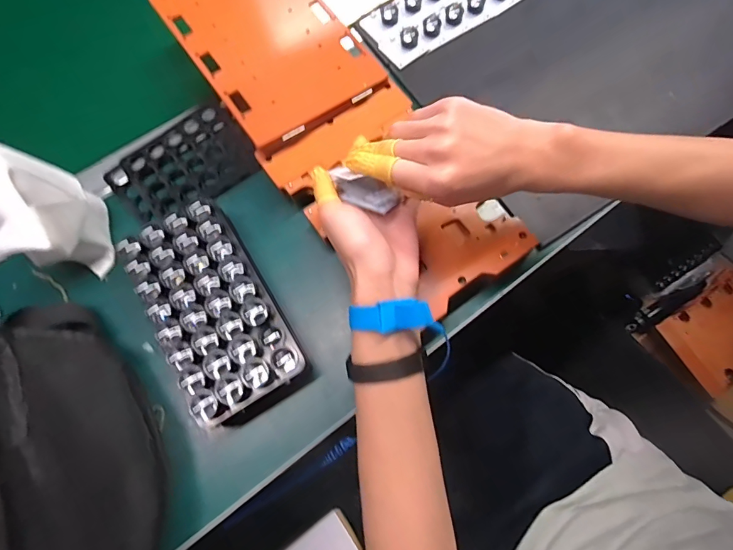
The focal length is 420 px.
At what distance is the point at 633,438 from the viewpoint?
0.499 metres

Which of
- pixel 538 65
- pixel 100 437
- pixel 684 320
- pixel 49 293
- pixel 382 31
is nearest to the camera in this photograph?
pixel 100 437

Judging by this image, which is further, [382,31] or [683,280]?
[683,280]

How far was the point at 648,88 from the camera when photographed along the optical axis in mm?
478

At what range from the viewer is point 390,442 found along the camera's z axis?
0.313 meters

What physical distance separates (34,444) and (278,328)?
8.45 inches

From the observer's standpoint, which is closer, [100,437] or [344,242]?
[344,242]

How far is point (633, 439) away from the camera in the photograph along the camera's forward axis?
0.497m

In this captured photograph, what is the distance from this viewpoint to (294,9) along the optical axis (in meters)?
0.477

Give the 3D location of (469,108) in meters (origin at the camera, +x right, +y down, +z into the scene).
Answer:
(0.076, -0.122, 0.306)

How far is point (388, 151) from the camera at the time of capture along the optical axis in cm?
32.9

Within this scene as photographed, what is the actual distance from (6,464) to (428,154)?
41.9 centimetres

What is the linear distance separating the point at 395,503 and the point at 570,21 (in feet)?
1.970

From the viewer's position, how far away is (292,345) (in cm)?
38.0

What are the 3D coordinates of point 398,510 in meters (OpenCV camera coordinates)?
(0.024, 0.170, 0.305)

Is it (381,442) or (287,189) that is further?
(287,189)

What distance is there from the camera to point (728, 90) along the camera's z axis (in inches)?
18.31

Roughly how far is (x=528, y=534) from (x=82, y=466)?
17.81 inches

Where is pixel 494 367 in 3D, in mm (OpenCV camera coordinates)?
(178, 127, 570)

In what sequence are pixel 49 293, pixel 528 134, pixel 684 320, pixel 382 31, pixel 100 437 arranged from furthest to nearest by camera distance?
pixel 684 320
pixel 382 31
pixel 49 293
pixel 100 437
pixel 528 134

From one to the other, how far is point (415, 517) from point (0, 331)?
15.36 inches

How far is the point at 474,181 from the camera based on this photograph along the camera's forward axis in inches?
12.08

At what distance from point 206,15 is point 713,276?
42.05 inches
